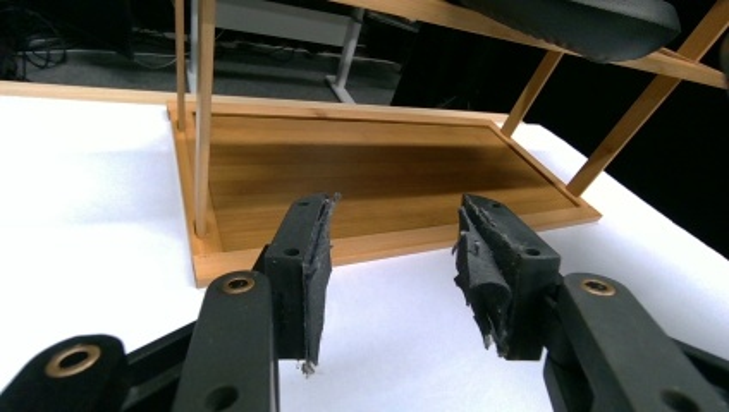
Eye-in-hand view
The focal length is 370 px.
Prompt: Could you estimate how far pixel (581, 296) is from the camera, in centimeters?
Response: about 6.5 cm

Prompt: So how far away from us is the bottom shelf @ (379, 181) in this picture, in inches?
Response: about 15.1 in

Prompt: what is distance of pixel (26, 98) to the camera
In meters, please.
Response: about 0.325 m

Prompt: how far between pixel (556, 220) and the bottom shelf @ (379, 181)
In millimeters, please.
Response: about 210 mm

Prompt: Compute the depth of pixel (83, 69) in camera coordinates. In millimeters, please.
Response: about 1489 mm

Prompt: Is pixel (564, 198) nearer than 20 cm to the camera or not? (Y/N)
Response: N

